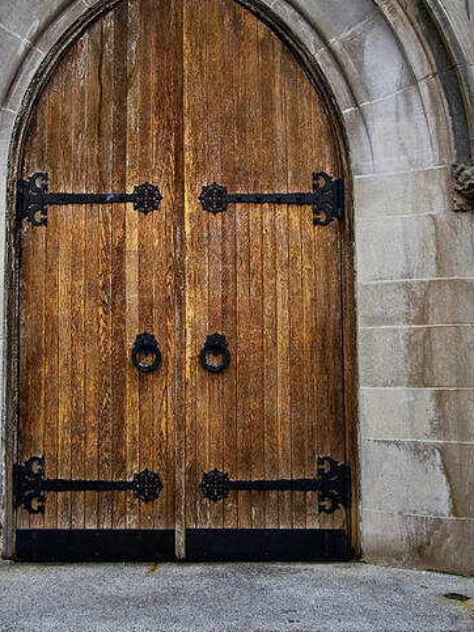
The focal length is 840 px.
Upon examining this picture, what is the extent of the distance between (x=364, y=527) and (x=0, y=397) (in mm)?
1958

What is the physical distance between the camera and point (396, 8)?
430 centimetres

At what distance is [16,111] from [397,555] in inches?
118

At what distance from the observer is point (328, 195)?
4.54 m

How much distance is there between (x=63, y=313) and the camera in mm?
4441

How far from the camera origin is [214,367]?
4.47m

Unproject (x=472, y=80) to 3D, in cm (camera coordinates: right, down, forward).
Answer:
(118, -118, 422)

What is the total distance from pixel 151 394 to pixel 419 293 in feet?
4.83

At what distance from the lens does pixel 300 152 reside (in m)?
4.55

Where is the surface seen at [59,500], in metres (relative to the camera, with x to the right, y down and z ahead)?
(-0.92, 0.95, 4.41)

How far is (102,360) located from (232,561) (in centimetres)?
122

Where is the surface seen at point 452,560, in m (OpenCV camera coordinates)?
(1.01, 1.15, 4.19)

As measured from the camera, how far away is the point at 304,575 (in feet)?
13.6

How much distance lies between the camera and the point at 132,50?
4.52 meters

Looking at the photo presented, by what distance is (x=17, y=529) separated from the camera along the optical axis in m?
4.36

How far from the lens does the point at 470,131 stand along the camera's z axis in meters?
4.22

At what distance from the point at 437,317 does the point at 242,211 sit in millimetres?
1144

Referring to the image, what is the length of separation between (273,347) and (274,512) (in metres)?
0.84
